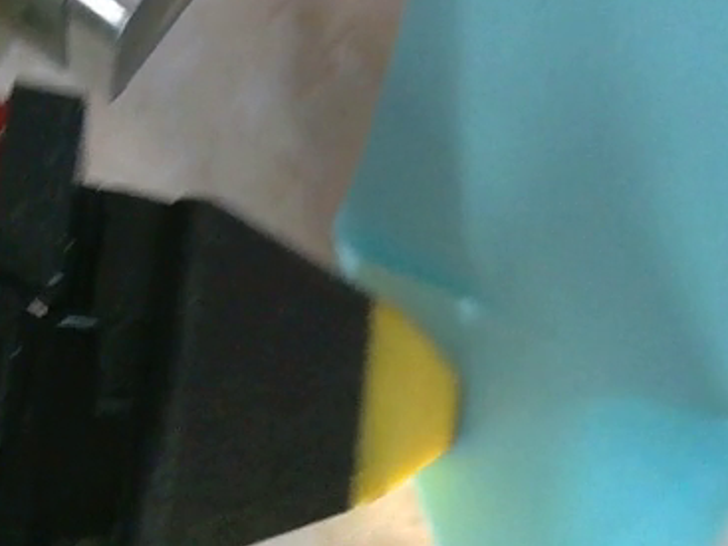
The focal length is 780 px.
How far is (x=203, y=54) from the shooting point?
21.7 centimetres

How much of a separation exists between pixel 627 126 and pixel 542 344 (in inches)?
1.76

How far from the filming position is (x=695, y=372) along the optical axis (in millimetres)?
137

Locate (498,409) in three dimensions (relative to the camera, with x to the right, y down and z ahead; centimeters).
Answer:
(2.7, 2.8, 15.8)

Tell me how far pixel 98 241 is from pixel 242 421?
0.036 m

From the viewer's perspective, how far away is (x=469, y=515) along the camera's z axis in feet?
0.525

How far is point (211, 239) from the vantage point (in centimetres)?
12.2

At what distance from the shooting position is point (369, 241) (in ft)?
0.590

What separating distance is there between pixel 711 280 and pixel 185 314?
90 mm

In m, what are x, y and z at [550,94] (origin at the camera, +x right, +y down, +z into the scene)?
(0.037, -0.036, 0.157)

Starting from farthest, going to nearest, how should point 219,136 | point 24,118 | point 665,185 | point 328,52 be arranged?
point 219,136 > point 328,52 > point 665,185 > point 24,118

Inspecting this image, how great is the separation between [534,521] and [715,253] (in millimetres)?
61

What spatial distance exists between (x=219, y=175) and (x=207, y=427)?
0.106 m

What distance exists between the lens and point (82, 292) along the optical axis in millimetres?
120

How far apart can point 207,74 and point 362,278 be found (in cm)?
7.8

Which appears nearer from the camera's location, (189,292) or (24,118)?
(24,118)

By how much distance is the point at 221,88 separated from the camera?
21.2cm

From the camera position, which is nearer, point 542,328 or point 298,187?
point 542,328

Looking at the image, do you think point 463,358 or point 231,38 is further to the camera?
point 231,38

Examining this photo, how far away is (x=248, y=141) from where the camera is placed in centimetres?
20.5

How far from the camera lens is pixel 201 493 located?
0.117 meters

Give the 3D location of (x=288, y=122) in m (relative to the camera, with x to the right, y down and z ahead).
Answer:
(-0.019, -0.038, 0.197)

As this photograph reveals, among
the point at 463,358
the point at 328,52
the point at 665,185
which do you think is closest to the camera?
the point at 665,185
